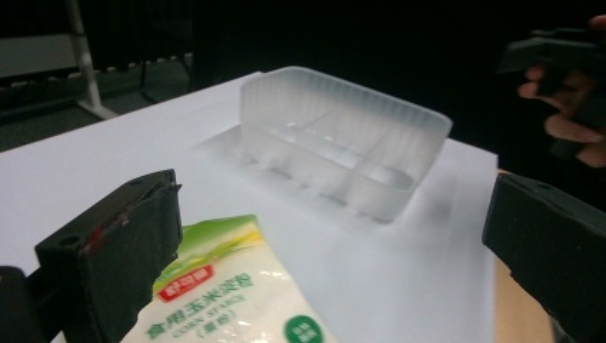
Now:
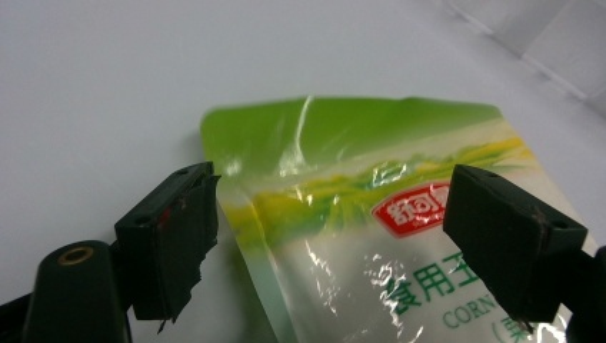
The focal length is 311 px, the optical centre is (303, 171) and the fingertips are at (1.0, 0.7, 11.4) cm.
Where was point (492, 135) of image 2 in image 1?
[239, 232]
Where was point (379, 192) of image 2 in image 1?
[165, 281]
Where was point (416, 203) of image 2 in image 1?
[182, 282]
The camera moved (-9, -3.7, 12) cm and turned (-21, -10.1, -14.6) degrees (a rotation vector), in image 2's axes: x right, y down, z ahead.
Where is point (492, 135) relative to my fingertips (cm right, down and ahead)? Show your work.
In image 1: (239, 232)
Lens distortion: small
With the camera's turn undone = (239, 232) rotated by (21, 10.1, 14.6) degrees = (296, 107)
Parallax in x = 296 - 492 = -196 px
Pixels from centre = 296 - 303 = -7 px
Depth = (focal length * move right - pixels from centre * move ahead) / parallax = (311 * (-9) - (-7) * 12) / (-196) = (-2799 - (-84)) / (-196) = -2715 / (-196) = 13.9 cm
Right of the camera = (x - centre x) * depth / focal length = (492 - 303) * 13.9 / 311 = 8.4 cm
Down from the camera = (y - centre y) * depth / focal length = (135 - 171) * 13.9 / 311 = -1.6 cm
From the fingertips = (right, down, depth) - fingertips = (8.4, -1.6, 13.9) - (1.0, 0.7, 11.4) = (7.4, -2.3, 2.5) cm
If I closed now, would that point be between the fingertips? no
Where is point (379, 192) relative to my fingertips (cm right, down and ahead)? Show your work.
In image 1: (165, 281)
Lens distortion: small
With the camera's turn undone = (165, 281) rotated by (21, 10.1, 14.6) degrees = (223, 133)
Parallax in x = 223 - 379 = -156 px
Pixels from centre = 223 - 303 = -80 px
Depth = (focal length * move right - pixels from centre * move ahead) / parallax = (311 * (-9) - (-80) * 12) / (-156) = (-2799 - (-960)) / (-156) = -1839 / (-156) = 11.8 cm
Right of the camera = (x - centre x) * depth / focal length = (379 - 303) * 11.8 / 311 = 2.9 cm
Down from the camera = (y - centre y) * depth / focal length = (192 - 171) * 11.8 / 311 = 0.8 cm
From the fingertips = (right, down, depth) - fingertips = (2.9, 0.8, 11.8) - (1.0, 0.7, 11.4) = (1.9, 0.1, 0.4) cm
If I closed now, would that point be between the fingertips? yes
